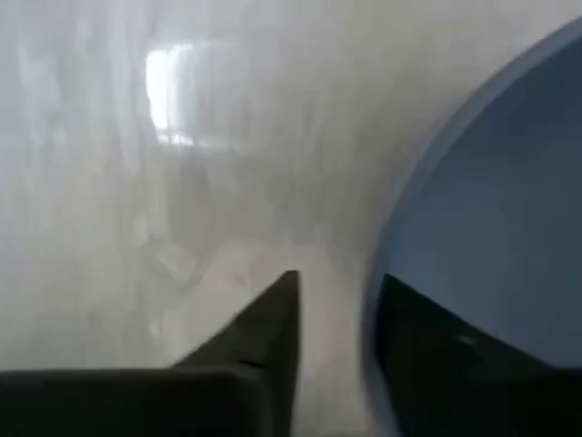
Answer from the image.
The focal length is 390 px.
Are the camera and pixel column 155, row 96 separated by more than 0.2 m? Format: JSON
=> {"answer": false}
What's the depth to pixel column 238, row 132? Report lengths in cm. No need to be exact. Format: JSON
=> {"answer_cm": 16}
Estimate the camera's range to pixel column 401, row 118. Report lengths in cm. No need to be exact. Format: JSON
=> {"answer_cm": 16}
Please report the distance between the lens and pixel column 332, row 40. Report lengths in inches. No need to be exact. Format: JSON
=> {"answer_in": 6}
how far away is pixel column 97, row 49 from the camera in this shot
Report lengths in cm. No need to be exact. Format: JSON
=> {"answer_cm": 14}
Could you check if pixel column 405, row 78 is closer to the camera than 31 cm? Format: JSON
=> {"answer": true}
